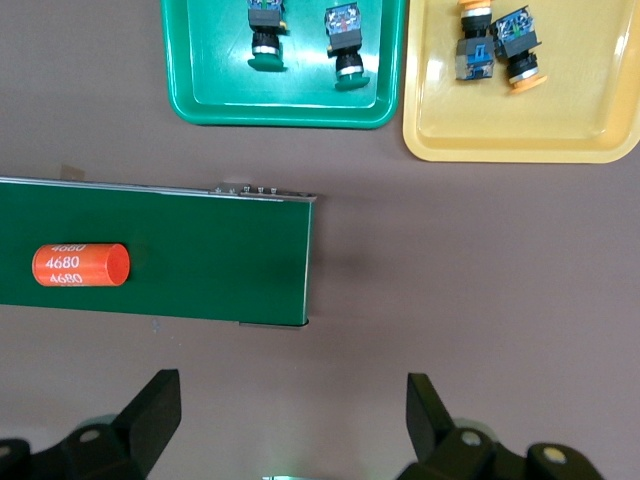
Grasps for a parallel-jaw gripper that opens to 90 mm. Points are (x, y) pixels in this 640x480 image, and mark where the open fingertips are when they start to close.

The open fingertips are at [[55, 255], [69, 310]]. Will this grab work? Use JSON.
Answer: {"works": false, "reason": "finger_hits_object"}

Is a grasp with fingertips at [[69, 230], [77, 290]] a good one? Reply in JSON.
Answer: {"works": true}

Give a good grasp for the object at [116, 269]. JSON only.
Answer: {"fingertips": [[76, 230], [95, 291]]}

